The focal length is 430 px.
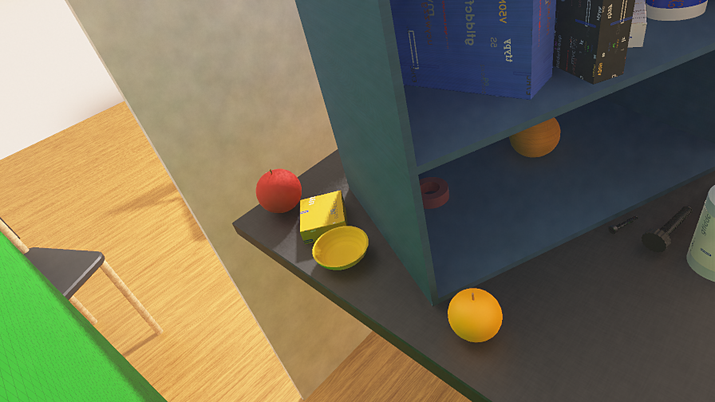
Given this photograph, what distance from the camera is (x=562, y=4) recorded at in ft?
1.543

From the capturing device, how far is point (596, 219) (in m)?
0.584

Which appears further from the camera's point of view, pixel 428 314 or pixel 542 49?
pixel 428 314

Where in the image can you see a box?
(321, 215)

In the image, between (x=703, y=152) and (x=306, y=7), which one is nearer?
(x=306, y=7)

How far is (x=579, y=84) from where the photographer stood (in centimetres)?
47.3

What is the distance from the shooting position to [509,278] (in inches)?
21.69

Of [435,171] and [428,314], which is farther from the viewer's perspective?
[435,171]

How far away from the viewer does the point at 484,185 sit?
692 mm

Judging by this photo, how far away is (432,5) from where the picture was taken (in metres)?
0.478

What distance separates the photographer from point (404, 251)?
1.876 feet

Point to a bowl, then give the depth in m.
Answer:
(341, 247), 0.660 m

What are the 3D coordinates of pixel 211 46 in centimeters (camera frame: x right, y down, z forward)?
(-28.8, -30.4, 84.7)

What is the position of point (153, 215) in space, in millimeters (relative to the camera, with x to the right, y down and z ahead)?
(-1206, 87, 2546)

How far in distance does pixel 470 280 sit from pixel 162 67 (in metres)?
0.662

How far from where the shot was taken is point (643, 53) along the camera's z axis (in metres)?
0.497

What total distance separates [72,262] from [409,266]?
146.1cm

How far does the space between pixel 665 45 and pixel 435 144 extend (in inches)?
12.15

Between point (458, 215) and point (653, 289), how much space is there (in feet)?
0.839
